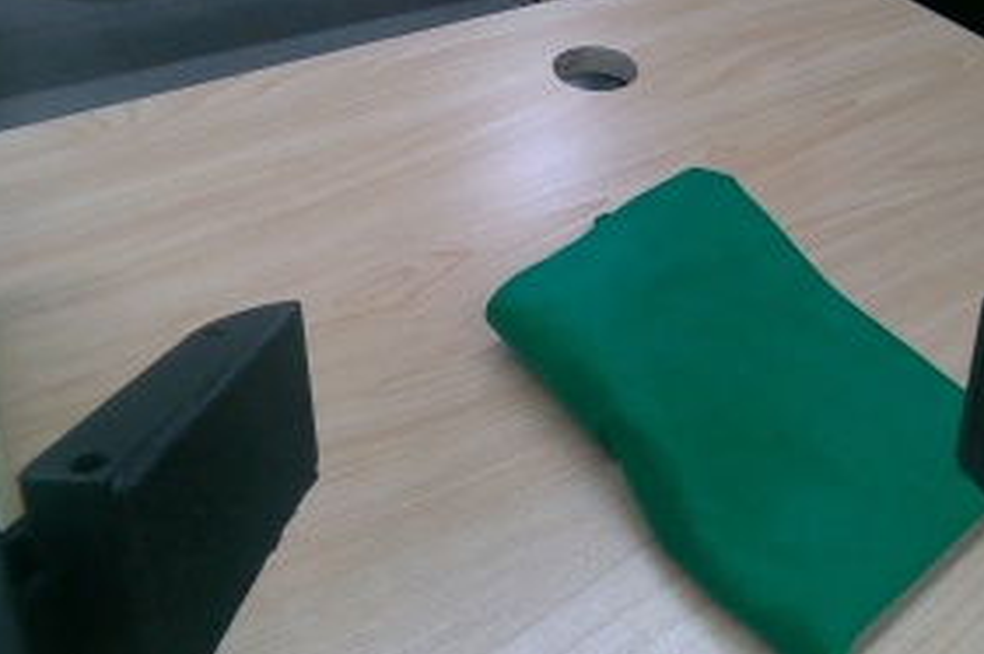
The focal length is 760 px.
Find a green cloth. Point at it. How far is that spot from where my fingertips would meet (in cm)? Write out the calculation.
Where the fingertips would meet: at (622, 340), depth ≈ 11.4 cm
Green cloth: at (772, 414), depth ≈ 24.8 cm
Ahead = object depth - fingertip depth = 24.8 - 11.4 = 13.4 cm
Right of the fingertips ≈ 6.0 cm
Down from the fingertips ≈ 3.3 cm
Distance = √(ahead² + right² + down²) = √(13.4² + 6.0² + 3.3²) = 15.0 cm
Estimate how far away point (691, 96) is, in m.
0.423
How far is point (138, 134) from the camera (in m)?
0.374
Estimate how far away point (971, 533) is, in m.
0.247
